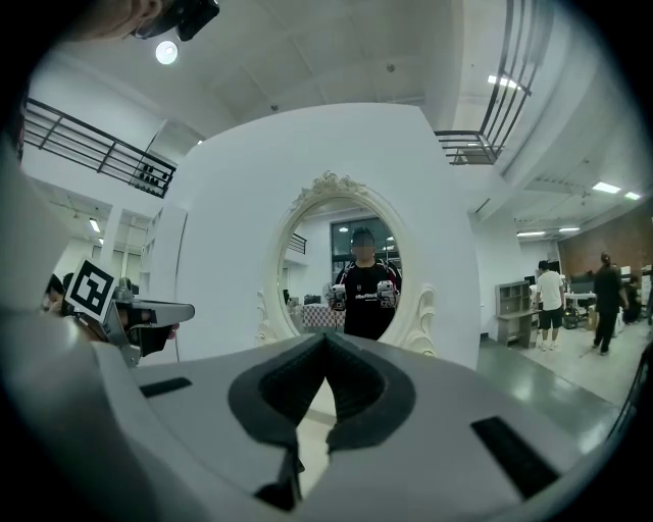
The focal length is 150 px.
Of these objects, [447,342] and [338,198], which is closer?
[447,342]

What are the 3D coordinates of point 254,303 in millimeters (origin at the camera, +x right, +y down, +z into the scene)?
(-303, 185, 601)

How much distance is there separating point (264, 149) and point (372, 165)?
689 millimetres

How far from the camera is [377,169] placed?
49.9 cm

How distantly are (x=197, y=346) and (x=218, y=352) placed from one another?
0.281 meters

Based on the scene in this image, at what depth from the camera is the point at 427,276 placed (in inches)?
15.80

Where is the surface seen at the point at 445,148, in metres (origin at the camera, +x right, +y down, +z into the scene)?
(1.963, -1.840, 1.834)

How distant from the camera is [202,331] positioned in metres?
0.735

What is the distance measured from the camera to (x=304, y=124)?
69.9cm

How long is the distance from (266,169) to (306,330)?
801 millimetres

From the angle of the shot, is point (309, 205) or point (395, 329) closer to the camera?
point (395, 329)

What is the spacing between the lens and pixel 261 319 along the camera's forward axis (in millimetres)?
568

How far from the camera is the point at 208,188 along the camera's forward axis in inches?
39.99

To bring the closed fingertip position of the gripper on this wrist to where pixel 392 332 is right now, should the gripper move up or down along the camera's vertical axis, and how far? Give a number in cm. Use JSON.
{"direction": "down", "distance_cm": 15.0}

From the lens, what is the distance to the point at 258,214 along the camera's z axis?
671 mm

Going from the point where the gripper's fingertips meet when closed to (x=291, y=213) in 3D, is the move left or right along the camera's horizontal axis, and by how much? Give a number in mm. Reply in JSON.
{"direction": "left", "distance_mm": 131}

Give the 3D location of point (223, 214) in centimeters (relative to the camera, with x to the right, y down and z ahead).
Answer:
(-60.7, -26.6, 79.5)

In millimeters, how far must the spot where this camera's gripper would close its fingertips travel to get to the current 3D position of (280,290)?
522

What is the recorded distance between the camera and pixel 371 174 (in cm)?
50.0

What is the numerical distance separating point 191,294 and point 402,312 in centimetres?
122.4

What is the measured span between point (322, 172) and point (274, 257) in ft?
1.283

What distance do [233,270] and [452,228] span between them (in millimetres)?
903

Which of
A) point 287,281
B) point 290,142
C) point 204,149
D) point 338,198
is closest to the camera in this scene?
point 338,198

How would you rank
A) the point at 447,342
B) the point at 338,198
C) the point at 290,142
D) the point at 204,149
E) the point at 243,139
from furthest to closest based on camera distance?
the point at 204,149 → the point at 243,139 → the point at 290,142 → the point at 338,198 → the point at 447,342

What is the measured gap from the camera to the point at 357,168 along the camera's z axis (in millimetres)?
523

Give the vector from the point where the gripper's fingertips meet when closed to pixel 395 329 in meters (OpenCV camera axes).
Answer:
(0.196, 0.141, 0.275)

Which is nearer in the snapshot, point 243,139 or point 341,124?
point 341,124
